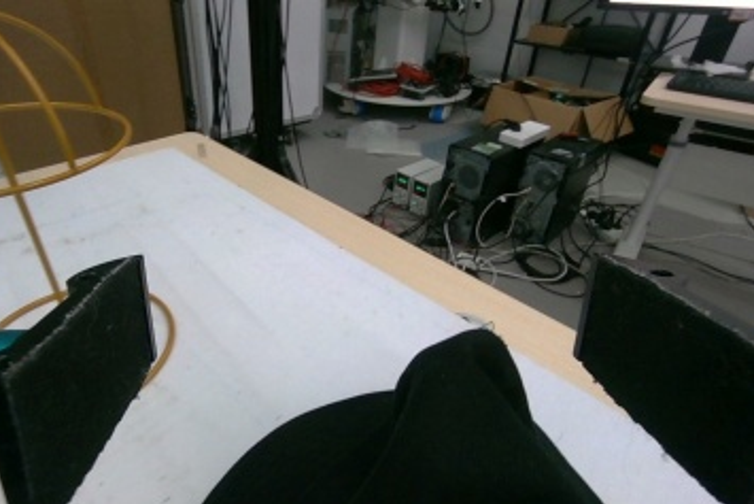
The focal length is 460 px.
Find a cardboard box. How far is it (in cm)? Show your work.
Location: (578, 111)
Edge pixels: (491, 96), (630, 124)
Size in pixels = sqrt((630 - 491)^2 + (124 - 96)^2) = 142 px
Real size: about 71.9 cm
Depth = focal length * real size / size in pixels = 460 * 71.9 / 142 = 232.9 cm
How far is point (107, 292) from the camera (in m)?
0.078
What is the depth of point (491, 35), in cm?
314.0
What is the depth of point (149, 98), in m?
2.014
